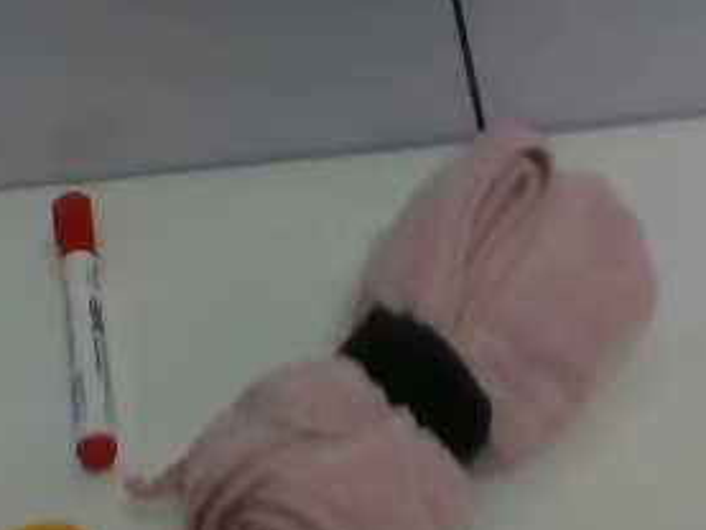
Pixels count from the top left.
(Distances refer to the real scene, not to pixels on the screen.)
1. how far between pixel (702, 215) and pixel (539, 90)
Best guess: 3.5 inches.
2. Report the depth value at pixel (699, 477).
Pixel (699, 477) sits about 21.1 inches away.
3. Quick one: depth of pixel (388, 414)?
19.7 inches from the camera.
